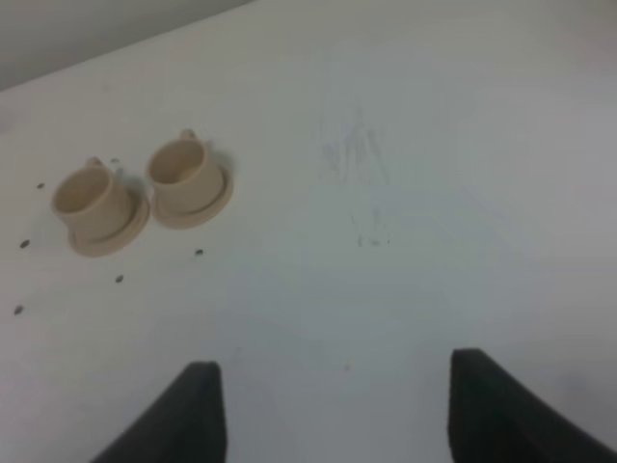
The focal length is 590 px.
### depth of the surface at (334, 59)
Maybe 26.2 inches.

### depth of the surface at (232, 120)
Maybe 25.0 inches.

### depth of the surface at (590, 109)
Maybe 21.0 inches.

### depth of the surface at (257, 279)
Maybe 19.5 inches.

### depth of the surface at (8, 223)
Maybe 23.9 inches.

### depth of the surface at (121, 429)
Maybe 17.2 inches.

